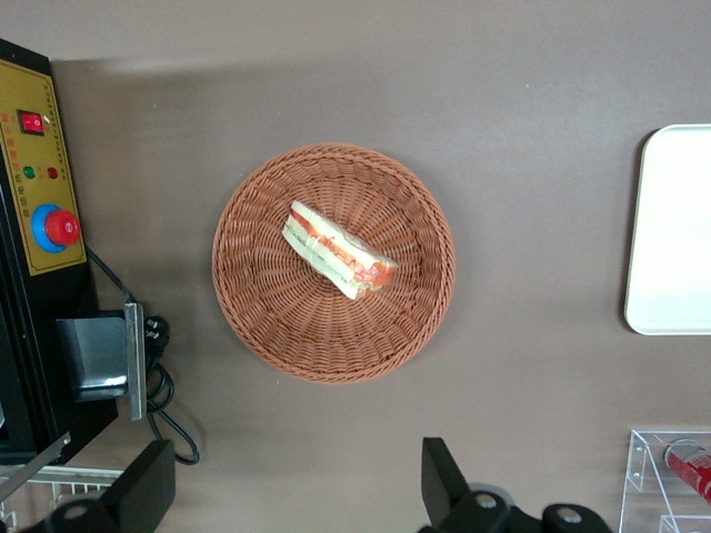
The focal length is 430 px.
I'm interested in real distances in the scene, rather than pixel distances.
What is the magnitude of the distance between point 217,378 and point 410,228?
1.120ft

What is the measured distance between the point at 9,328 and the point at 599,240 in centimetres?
69.1

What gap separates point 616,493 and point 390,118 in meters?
0.613

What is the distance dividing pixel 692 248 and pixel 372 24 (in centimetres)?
48.7

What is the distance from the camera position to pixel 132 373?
52.8 cm

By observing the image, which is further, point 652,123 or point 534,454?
point 534,454

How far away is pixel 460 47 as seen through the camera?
514 mm

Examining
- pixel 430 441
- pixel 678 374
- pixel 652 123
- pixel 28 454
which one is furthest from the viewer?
pixel 678 374

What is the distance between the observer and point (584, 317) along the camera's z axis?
0.570 m

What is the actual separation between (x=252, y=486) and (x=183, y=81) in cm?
57.1

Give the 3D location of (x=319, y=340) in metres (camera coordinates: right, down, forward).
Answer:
(-0.052, 0.091, 0.575)

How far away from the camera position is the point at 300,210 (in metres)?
0.508

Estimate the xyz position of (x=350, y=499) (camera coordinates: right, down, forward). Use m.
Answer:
(-0.012, 0.337, 0.636)

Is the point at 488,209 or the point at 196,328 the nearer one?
the point at 488,209

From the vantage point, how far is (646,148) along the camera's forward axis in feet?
1.716

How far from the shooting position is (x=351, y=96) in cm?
52.8

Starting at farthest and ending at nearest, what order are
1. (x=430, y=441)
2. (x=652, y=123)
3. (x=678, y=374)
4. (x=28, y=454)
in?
1. (x=678, y=374)
2. (x=652, y=123)
3. (x=28, y=454)
4. (x=430, y=441)

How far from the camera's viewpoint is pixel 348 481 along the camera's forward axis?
0.630 meters

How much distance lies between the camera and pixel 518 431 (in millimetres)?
605

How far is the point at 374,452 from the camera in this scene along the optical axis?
620 mm

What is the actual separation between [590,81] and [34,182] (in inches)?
26.02

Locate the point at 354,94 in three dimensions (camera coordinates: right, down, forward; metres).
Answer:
(-0.004, -0.217, 0.528)
